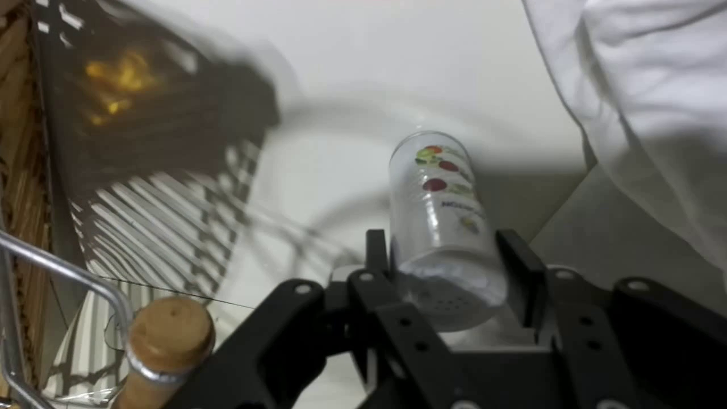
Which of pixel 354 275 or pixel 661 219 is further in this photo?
pixel 661 219

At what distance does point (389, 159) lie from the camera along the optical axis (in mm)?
216

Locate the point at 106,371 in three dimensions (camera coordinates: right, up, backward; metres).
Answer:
(-0.171, -0.109, -0.275)

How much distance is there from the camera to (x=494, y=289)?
141mm

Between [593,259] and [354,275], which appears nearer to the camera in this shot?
[354,275]

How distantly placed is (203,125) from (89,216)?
11.6cm

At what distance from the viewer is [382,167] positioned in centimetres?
22.0

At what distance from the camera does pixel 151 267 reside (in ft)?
0.953

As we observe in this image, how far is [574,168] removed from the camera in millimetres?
206

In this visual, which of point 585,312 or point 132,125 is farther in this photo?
point 132,125

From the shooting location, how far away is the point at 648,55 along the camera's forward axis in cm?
13.8

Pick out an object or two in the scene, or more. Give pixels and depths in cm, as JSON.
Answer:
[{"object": "wooden handle", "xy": [170, 335], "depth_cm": 10.7}, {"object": "shaker", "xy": [437, 192], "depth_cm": 16.2}]

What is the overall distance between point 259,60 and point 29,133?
12.0 centimetres

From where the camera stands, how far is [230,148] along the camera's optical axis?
223 millimetres

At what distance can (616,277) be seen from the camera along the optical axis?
0.240m

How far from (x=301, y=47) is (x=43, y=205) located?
0.584 feet

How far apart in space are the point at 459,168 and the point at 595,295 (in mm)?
78

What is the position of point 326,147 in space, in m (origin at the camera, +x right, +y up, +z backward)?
(-0.021, 0.031, -0.216)
